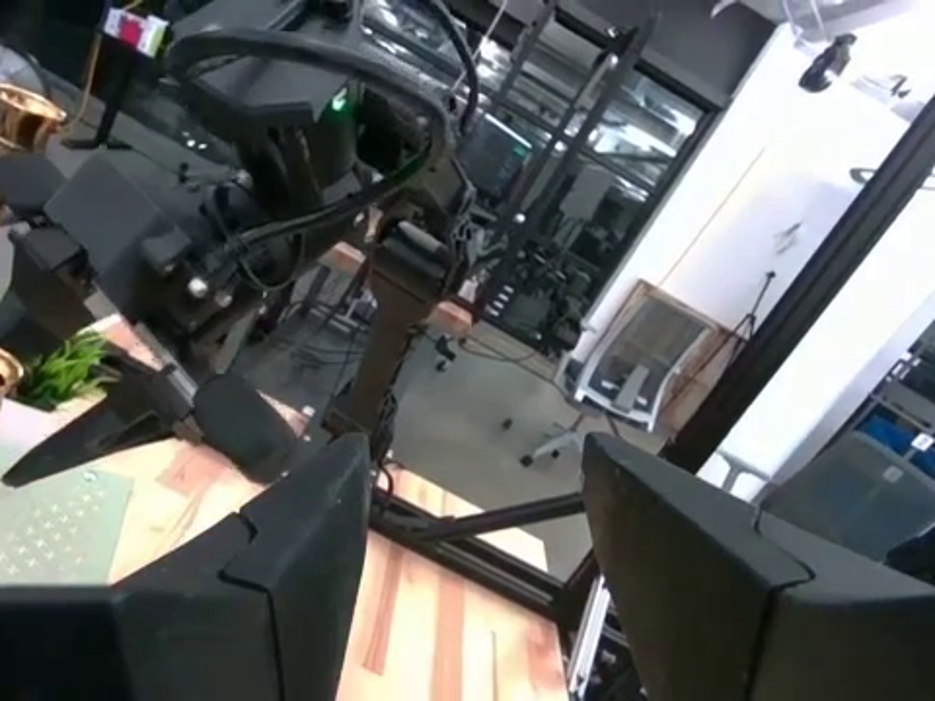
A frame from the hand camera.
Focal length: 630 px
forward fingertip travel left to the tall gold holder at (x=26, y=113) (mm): 208
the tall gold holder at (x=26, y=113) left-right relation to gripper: left
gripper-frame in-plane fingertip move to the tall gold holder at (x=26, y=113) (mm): 191 to the left, then 62 up
